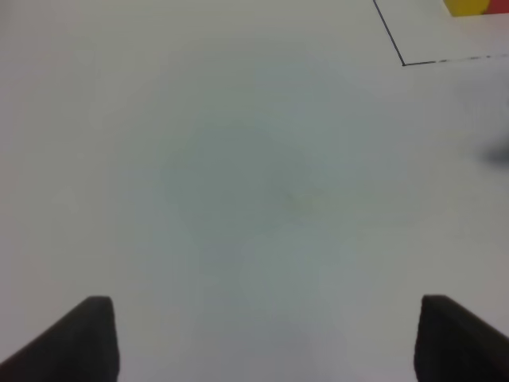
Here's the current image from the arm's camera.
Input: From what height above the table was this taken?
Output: ~13.2 inches.
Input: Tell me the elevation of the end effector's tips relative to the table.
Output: ~8.6 inches.
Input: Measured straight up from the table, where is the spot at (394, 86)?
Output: ~0.0 inches.
